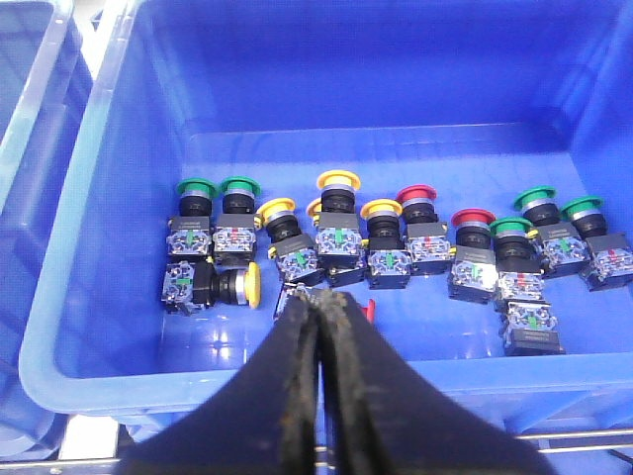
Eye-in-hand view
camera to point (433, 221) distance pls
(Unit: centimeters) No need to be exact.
43cm
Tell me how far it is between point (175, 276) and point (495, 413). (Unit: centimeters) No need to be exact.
25cm
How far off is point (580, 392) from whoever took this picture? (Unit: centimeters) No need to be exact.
26cm
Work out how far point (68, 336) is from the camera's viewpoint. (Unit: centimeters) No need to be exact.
25cm
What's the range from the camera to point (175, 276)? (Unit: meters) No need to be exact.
0.39m
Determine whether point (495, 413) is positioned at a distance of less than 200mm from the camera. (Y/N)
N
